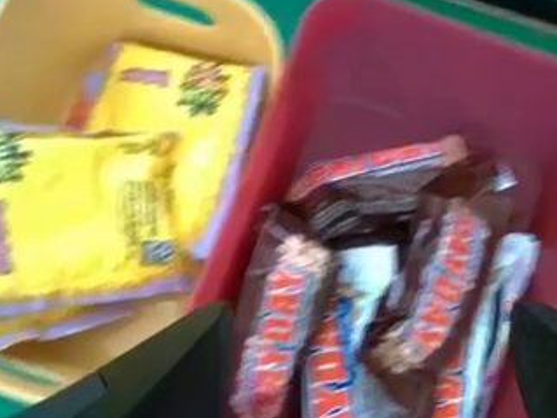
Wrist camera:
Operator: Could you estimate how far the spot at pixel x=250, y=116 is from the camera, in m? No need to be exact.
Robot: Somewhere near 0.23 meters.
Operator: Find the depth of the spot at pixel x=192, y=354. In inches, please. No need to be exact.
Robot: That's 3 inches.
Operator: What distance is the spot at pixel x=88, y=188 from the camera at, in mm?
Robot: It's roughly 212 millimeters from the lens.
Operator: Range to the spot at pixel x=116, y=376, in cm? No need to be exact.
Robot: Approximately 7 centimeters.
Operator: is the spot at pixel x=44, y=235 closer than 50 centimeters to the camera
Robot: yes
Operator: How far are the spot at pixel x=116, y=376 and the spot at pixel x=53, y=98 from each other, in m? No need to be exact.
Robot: Approximately 0.20 meters.
